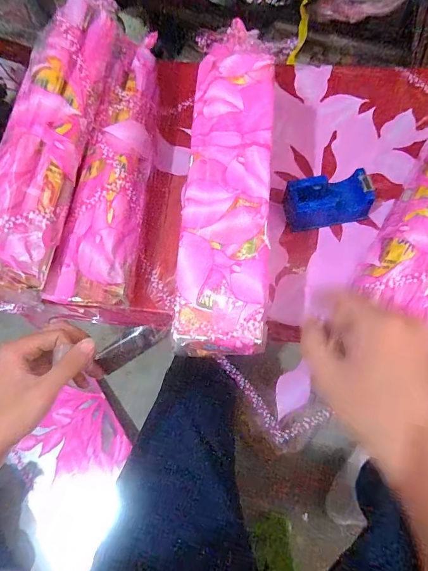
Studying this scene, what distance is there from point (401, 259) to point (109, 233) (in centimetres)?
32.3

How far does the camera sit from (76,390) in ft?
2.891

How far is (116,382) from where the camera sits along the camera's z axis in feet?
2.905

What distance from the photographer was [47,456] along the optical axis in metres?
0.843

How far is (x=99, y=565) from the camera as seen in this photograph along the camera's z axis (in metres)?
0.481

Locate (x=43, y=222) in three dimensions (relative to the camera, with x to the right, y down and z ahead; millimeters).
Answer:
(-182, -67, 378)

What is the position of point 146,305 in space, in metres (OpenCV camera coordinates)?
(-0.083, 0.025, 0.439)

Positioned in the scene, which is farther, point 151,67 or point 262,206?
point 151,67

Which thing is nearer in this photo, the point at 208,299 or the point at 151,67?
the point at 208,299

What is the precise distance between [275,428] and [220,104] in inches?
15.88

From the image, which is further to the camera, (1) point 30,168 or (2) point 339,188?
(2) point 339,188

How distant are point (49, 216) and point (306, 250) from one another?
307mm

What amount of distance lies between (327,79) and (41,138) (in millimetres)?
440

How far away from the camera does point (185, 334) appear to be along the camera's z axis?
328 mm

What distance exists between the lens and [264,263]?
34.3cm

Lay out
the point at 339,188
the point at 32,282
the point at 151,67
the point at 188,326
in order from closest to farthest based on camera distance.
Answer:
1. the point at 188,326
2. the point at 32,282
3. the point at 339,188
4. the point at 151,67

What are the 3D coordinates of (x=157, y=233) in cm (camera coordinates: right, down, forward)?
(-7.5, -6.9, 47.2)

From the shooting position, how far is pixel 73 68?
433 mm

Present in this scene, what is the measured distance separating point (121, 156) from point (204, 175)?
138 mm

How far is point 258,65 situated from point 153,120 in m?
0.179

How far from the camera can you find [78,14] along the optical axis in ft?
1.466

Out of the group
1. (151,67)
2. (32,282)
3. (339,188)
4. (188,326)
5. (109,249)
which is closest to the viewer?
(188,326)

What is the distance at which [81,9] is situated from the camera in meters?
0.451
